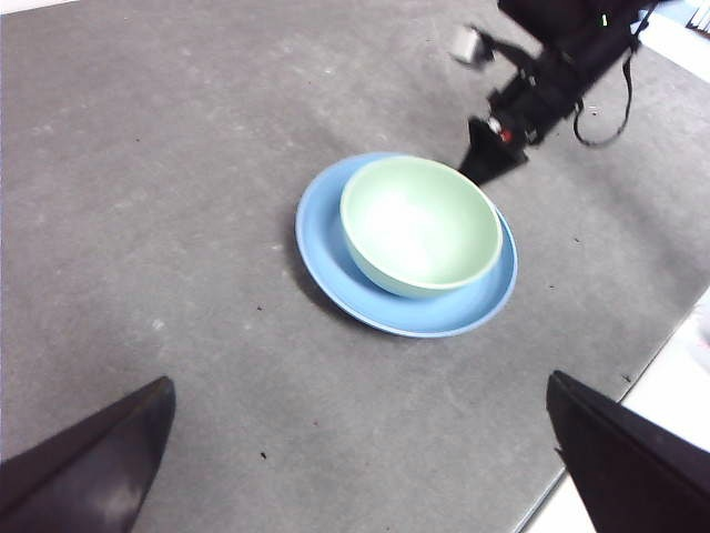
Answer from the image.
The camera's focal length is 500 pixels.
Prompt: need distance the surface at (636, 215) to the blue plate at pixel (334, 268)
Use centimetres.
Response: The distance is about 37.2 centimetres.

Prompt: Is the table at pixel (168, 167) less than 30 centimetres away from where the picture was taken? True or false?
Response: false

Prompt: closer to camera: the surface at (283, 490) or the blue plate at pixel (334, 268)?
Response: Closer: the surface at (283, 490)

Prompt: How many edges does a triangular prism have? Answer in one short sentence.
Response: A triangular prism has nine edges.

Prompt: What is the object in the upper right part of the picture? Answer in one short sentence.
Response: It is a black mechanical device with a cable, which looks like part of a robot.

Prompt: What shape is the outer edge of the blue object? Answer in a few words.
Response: Round, like a circle

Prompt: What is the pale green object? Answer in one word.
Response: Bowl

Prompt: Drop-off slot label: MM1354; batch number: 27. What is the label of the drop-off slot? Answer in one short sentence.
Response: The drop-off slot label is MM1354.

